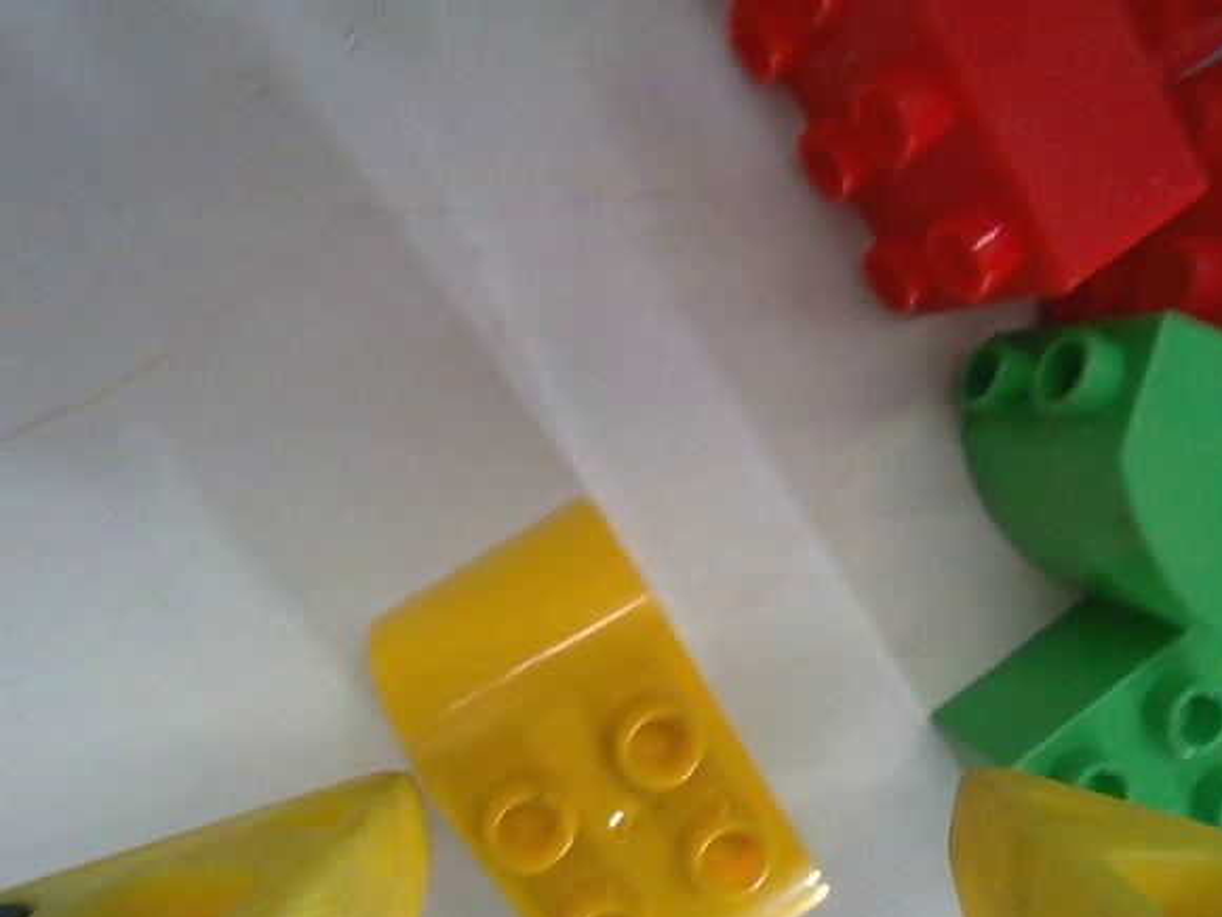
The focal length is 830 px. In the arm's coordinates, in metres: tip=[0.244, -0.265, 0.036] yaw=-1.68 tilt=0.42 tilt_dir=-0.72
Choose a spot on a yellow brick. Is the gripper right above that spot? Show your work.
Yellow brick: at (590, 844)
Where the gripper would land: (689, 813)
Offset right in the picture ≈ -0.011 m
Offset up in the picture ≈ 0.001 m
Picture right, in the arm's axes = (cos(yaw), sin(yaw)) = (cos(-1.68), sin(-1.68)) = (-0.109, -0.994)
Picture up, in the arm's axes = (-sin(yaw), cos(yaw)) = (0.994, -0.109)
Move = offset right × picture right + offset up × picture up = -0.011 × (-0.109, -0.994) + 0.001 × (0.994, -0.109) = (0.002, 0.011) m
Target = tip + move = (0.244, -0.265) + (0.002, 0.011) = (0.246, -0.254) m
Length of the move = √(0.002² + 0.011²) = 0.011 m
Lined up (within 0.02 m)? 0.011 < 0.02, so yes
